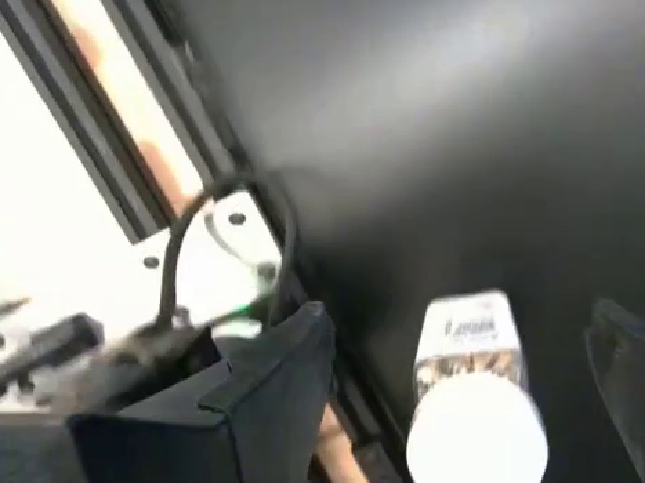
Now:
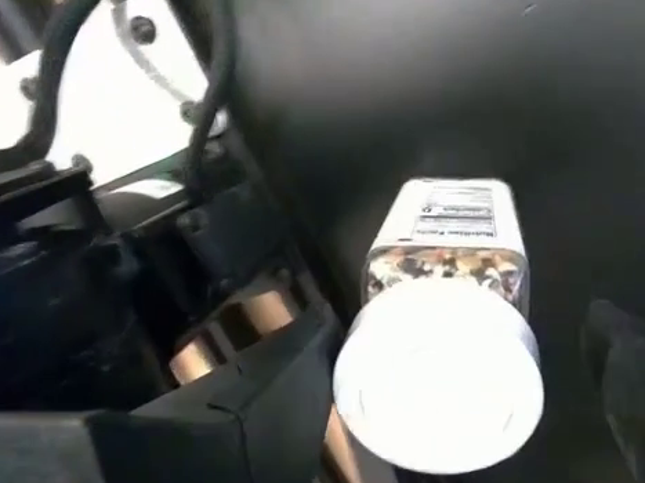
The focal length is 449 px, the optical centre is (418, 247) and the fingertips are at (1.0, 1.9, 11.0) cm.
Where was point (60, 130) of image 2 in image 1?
[176, 299]
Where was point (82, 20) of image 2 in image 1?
[191, 218]
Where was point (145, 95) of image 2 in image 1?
[222, 262]
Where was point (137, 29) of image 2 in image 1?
[233, 219]
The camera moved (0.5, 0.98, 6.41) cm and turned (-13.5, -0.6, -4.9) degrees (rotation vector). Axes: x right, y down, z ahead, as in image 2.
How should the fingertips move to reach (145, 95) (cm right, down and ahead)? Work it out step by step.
Match in image 1: (222, 262)
Lens distortion: small
Corrected for the turn = (222, 262) rotated by (13.5, 0.6, 4.9) degrees = (227, 138)
Parallax in x = 227 - 145 = 82 px
Pixels from centre = 227 - 418 = -191 px
Depth = (focal length * move right - pixels from centre * move ahead) / parallax = (449 * 0.5 - (-191) * 6.41) / 82 = (224.5 - (-1224.31)) / 82 = 1448.81 / 82 = 17.7 cm
Right of the camera = (x - centre x) * depth / focal length = (145 - 418) * 17.7 / 449 = -10.8 cm
Down from the camera = (y - centre y) * depth / focal length = (95 - 247) * 17.7 / 449 = -6.0 cm
Offset = (right, down, depth) - fingertips = (-10.8, -6.0, 17.7) - (1.0, 1.9, 11.0) = (-11.8, -7.9, 6.7) cm
Between the fingers? no
